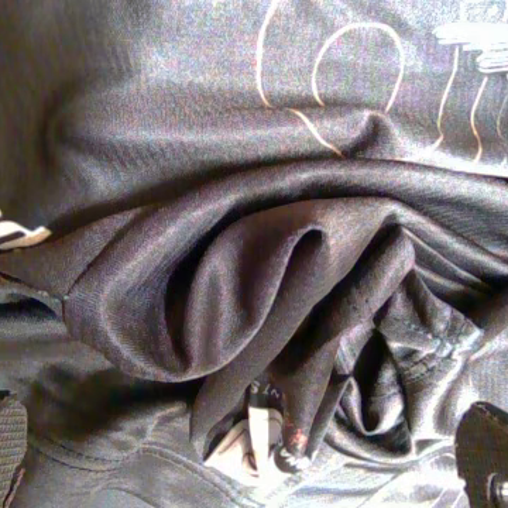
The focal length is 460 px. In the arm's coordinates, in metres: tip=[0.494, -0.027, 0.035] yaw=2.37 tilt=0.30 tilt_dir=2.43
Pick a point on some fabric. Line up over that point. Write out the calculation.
Fabric: at (335, 198)
Spot straight below the gripper: (220, 368)
Gap right in the picture ≈ 0.027 m
Gap up in the picture ≈ 0.039 m
Picture right, in the arm's axes = (cos(yaw), sin(yaw)) = (cos(2.37), sin(2.37)) = (-0.717, 0.697)
Picture up, in the arm's axes = (-sin(yaw), cos(yaw)) = (-0.697, -0.717)
Move = gap right × picture right + gap up × picture up = 0.027 × (-0.717, 0.697) + 0.039 × (-0.697, -0.717) = (-0.047, -0.009) m
New position = tip + move = (0.494, -0.027) + (-0.047, -0.009) = (0.447, -0.036) m
Length of the move = √((-0.047)² + (-0.009)²) = 0.048 m
Lined up already (within 0.02 m)? 0.048 ≥ 0.02, so no
